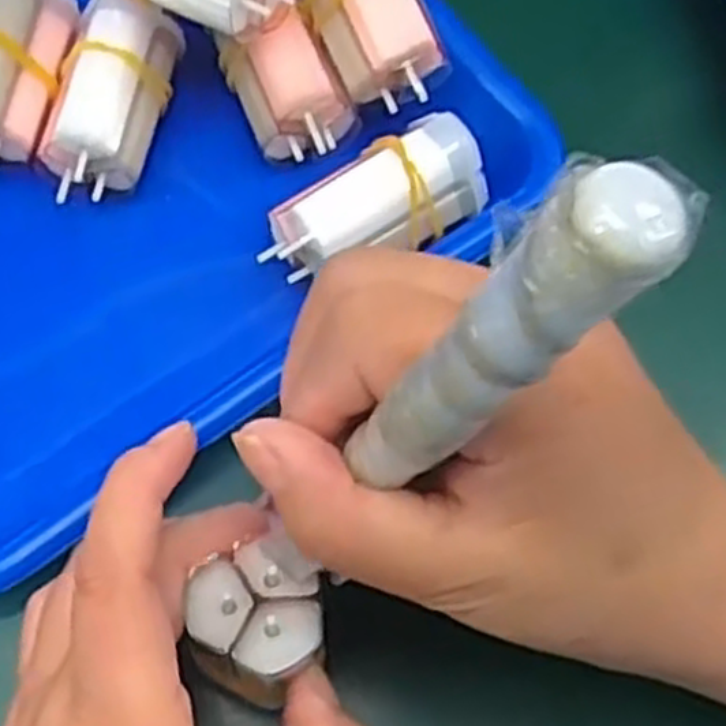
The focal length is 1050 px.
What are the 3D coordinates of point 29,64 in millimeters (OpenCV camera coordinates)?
(-113, -101, 347)

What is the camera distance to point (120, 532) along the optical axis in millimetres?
230

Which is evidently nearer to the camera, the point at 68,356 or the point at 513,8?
the point at 68,356

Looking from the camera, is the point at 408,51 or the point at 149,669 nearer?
the point at 149,669

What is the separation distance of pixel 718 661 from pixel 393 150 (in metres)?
0.176

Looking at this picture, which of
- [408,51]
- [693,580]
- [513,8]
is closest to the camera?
[693,580]

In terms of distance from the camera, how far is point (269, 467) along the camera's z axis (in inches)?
8.71

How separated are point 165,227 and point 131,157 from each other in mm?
29

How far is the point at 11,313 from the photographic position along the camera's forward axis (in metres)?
0.350

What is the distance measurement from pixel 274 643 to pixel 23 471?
116mm

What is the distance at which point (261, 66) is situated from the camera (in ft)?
1.144

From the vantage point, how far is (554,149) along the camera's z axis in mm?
347

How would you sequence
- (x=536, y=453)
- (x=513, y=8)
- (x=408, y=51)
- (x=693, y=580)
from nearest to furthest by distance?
(x=536, y=453) → (x=693, y=580) → (x=408, y=51) → (x=513, y=8)

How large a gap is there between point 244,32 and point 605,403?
0.187 meters

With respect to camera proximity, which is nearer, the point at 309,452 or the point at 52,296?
the point at 309,452

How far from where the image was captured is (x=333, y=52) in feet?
1.141

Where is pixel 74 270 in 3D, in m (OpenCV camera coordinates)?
(-0.101, -0.032, 0.358)

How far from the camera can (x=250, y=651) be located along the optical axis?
0.817 ft

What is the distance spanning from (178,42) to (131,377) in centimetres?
11.9

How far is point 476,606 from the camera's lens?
0.741 ft

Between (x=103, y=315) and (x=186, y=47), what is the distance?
10.0 centimetres

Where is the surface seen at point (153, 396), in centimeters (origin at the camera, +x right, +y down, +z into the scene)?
(-6.9, 1.1, 33.8)

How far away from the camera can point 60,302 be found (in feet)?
1.162
